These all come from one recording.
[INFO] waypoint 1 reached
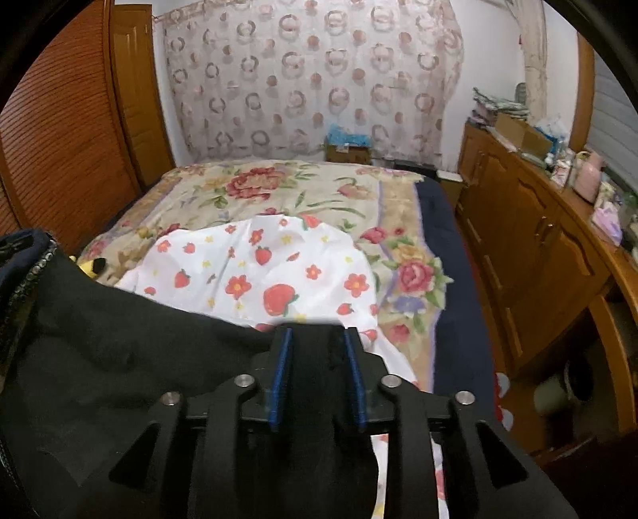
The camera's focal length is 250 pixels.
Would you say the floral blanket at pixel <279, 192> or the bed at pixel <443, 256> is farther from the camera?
the floral blanket
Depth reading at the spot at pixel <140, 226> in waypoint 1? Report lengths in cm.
80 centimetres
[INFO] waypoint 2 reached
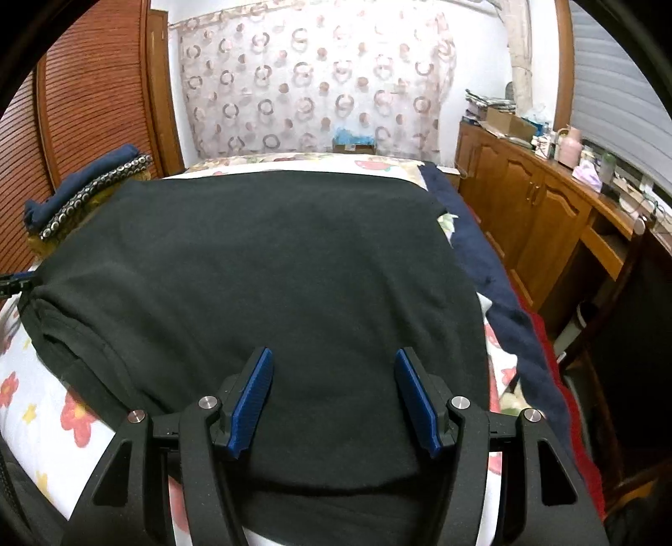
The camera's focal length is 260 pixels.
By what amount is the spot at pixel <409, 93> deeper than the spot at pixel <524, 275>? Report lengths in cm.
45 centimetres
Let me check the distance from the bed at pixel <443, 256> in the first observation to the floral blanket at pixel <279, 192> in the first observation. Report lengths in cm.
65 centimetres
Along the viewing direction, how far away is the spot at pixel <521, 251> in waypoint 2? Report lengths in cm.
108 centimetres
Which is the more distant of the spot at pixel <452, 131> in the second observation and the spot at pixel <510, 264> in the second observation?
the spot at pixel <452, 131> in the second observation
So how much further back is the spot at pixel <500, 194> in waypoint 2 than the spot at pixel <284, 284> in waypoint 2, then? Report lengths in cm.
108 centimetres
